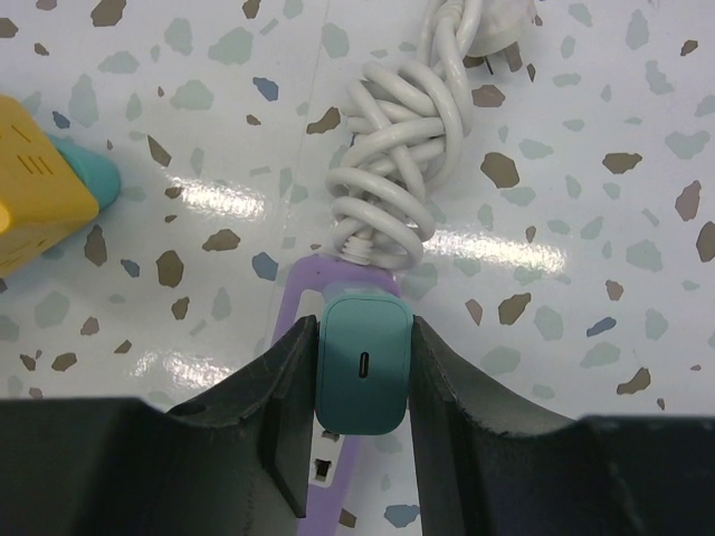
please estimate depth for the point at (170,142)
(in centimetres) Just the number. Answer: 22.4
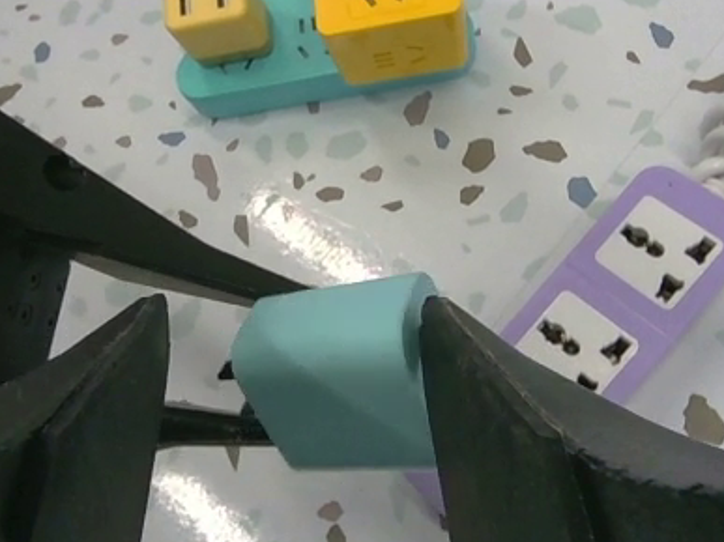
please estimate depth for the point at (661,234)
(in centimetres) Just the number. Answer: 28.7
